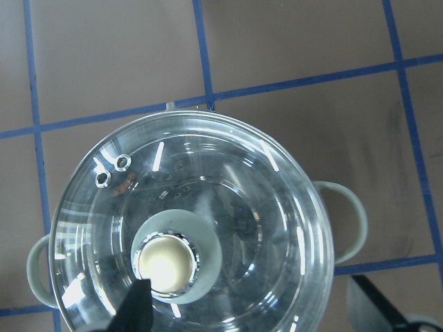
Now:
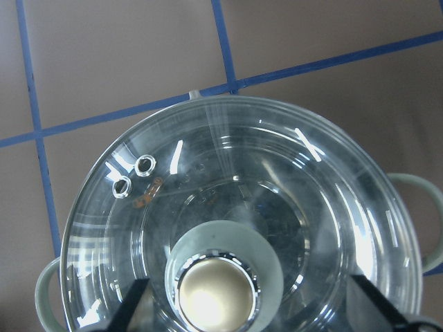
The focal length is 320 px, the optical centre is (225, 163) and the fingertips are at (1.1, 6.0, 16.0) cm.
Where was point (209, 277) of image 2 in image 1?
[162, 250]
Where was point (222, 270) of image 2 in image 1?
[172, 245]
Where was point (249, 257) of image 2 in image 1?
[196, 239]
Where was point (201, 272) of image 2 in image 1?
[156, 246]
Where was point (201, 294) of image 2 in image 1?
[155, 262]
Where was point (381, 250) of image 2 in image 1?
[308, 243]
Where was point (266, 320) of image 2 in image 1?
[206, 288]
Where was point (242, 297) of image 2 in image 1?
[185, 266]
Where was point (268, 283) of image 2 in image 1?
[210, 260]
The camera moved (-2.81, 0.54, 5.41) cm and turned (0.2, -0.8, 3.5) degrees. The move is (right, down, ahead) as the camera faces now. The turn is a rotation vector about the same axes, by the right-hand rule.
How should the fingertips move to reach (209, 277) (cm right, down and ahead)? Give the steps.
In image 1: (162, 250)
Lens distortion: small
With the camera's turn undone = (162, 250) rotated by (-0.2, 0.8, -3.5) degrees = (172, 255)
Disparity in x = 172 - 209 = -37 px
Pixels from centre = 172 - 225 = -53 px
Depth = (focal length * move right - pixels from centre * move ahead) / disparity = (320 * (-2.81) - (-53) * 5.41) / (-37) = (-899.2 - (-286.73)) / (-37) = -612.47 / (-37) = 16.6 cm
Right of the camera = (x - centre x) * depth / focal length = (209 - 225) * 16.6 / 320 = -0.8 cm
Down from the camera = (y - centre y) * depth / focal length = (277 - 163) * 16.6 / 320 = 5.9 cm
From the fingertips = (right, down, depth) - fingertips = (-0.8, 5.9, 16.6) - (1.1, 6.0, 16.0) = (-1.9, -0.1, 0.6) cm
Between the fingers? maybe
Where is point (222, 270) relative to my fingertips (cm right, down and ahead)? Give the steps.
In image 1: (172, 245)
Lens distortion: small
With the camera's turn undone = (172, 245) rotated by (-0.2, 0.8, -3.5) degrees = (182, 249)
Disparity in x = 182 - 222 = -40 px
Pixels from centre = 182 - 225 = -43 px
Depth = (focal length * move right - pixels from centre * move ahead) / disparity = (320 * (-2.81) - (-43) * 5.41) / (-40) = (-899.2 - (-232.63)) / (-40) = -666.57 / (-40) = 16.7 cm
Right of the camera = (x - centre x) * depth / focal length = (222 - 225) * 16.7 / 320 = -0.2 cm
Down from the camera = (y - centre y) * depth / focal length = (270 - 163) * 16.7 / 320 = 5.6 cm
From the fingertips = (right, down, depth) - fingertips = (-0.2, 5.6, 16.7) - (1.1, 6.0, 16.0) = (-1.3, -0.4, 0.7) cm
Between the fingers? maybe
